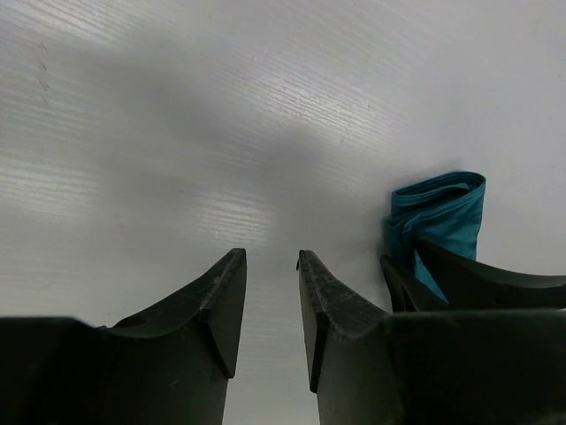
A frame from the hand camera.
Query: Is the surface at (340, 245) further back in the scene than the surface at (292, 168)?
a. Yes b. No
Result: a.
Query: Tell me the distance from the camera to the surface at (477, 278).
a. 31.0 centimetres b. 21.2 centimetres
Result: b.
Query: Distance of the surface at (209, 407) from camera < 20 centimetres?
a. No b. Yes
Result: b.
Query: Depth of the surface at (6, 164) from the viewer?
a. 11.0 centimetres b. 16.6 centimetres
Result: b.
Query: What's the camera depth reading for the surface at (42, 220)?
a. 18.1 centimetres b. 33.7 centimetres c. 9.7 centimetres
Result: a.
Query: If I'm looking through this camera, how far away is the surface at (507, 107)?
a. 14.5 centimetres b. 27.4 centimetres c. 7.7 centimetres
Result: b.
